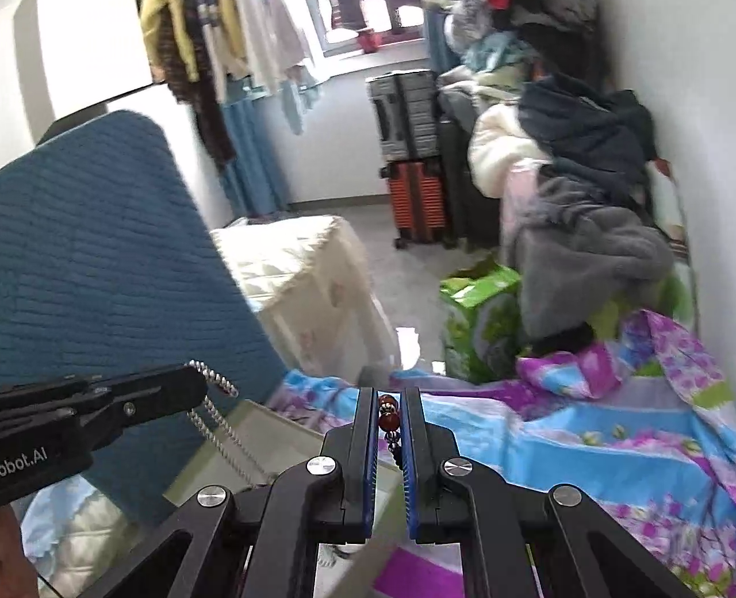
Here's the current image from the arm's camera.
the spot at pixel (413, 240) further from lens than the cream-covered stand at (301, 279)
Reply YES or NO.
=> YES
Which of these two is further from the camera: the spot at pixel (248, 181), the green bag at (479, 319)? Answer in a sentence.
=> Of the spot at pixel (248, 181) and the green bag at (479, 319), the more distant from the viewpoint is the spot at pixel (248, 181).
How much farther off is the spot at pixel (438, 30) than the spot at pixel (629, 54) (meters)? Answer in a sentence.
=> From the camera, the spot at pixel (438, 30) is more distant than the spot at pixel (629, 54) by 0.66 meters.
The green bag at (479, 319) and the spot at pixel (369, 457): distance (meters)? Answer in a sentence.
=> The real-world distance between the green bag at (479, 319) and the spot at pixel (369, 457) is approximately 0.74 meters.
